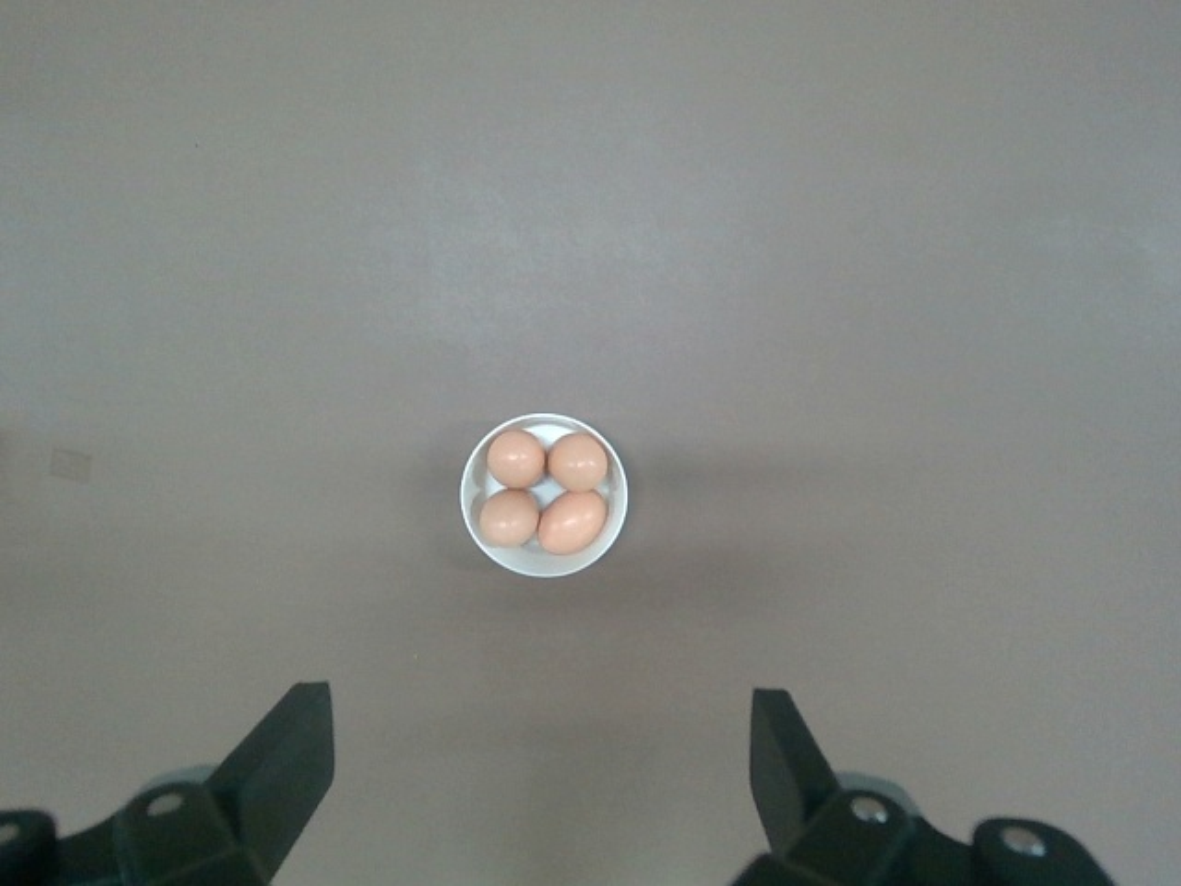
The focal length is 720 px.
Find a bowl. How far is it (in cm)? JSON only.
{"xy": [530, 562], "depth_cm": 52.1}
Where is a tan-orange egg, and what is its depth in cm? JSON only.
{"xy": [513, 453], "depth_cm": 49.8}
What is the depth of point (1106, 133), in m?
0.525
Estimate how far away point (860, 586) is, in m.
0.570
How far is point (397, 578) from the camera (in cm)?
56.3
